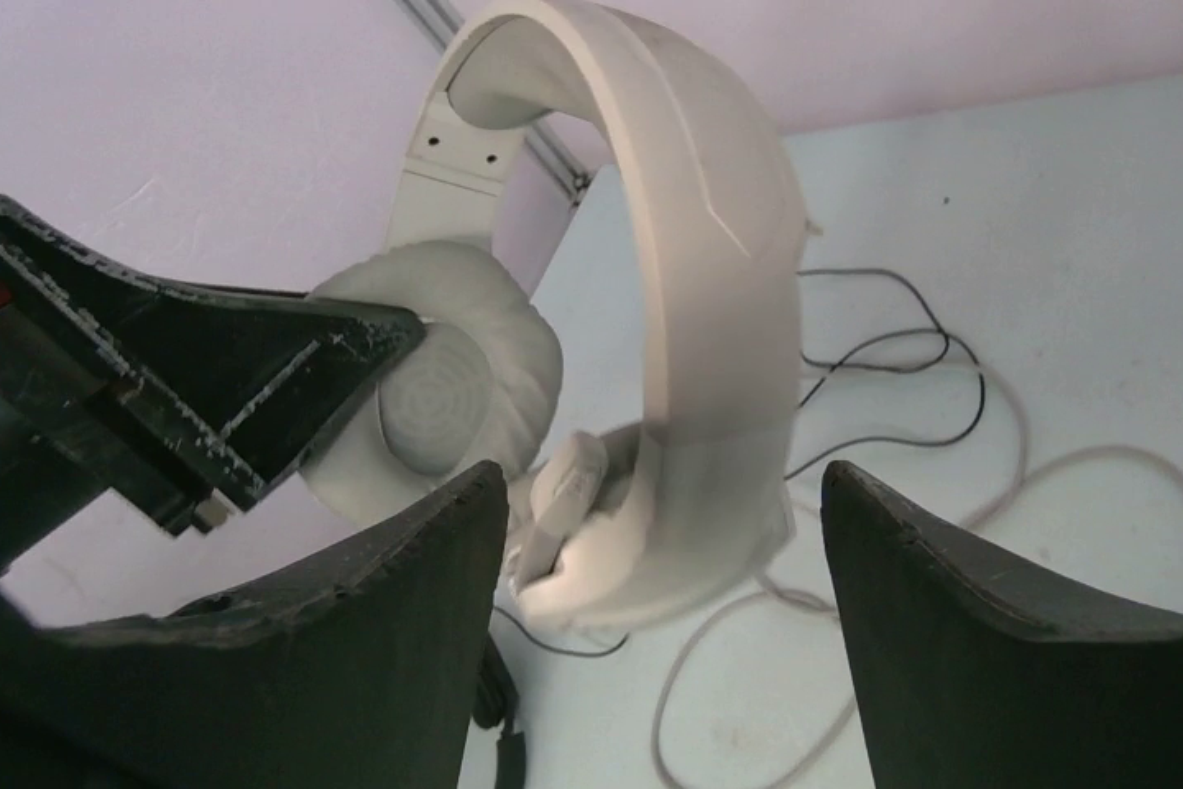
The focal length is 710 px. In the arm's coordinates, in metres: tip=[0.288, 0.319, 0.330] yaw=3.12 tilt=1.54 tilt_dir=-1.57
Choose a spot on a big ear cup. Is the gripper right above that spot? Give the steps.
Big ear cup: pixel (457, 411)
Where the gripper would land: (986, 745)
Offset right in the image ≈ -0.100 m
Offset up in the image ≈ 0.070 m
Image right, in the arm's axes = (cos(yaw), sin(yaw)) = (cos(3.12), sin(3.12)) = (-1.000, 0.022)
Image up, in the arm's axes = (-sin(yaw), cos(yaw)) = (-0.022, -1.000)
Move = offset right * image right + offset up * image up = -0.100 * (-1.000, 0.022) + 0.070 * (-0.022, -1.000) = (0.098, -0.072) m
Target = tip + move = (0.288, 0.319) + (0.098, -0.072) = (0.386, 0.247) m
Length of the move = sqrt(0.098^2 + (-0.072)^2) = 0.122 m
Lined up (within 0.02 m)? 0.122 >= 0.02, so no
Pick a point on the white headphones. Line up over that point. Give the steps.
White headphones: pixel (651, 510)
Where the gripper would land: (986, 745)
Offset right in the image ≈ -0.016 m
Offset up in the image ≈ 0.007 m
Image right, in the arm's axes = (cos(yaw), sin(yaw)) = (cos(3.12), sin(3.12)) = (-1.000, 0.022)
Image up, in the arm's axes = (-sin(yaw), cos(yaw)) = (-0.022, -1.000)
Move = offset right * image right + offset up * image up = -0.016 * (-1.000, 0.022) + 0.007 * (-0.022, -1.000) = (0.016, -0.007) m
Target = tip + move = (0.288, 0.319) + (0.016, -0.007) = (0.304, 0.312) m
Length of the move = sqrt(0.016^2 + (-0.007)^2) = 0.017 m
Already lined up (within 0.02 m)? 0.017 < 0.02, so yes
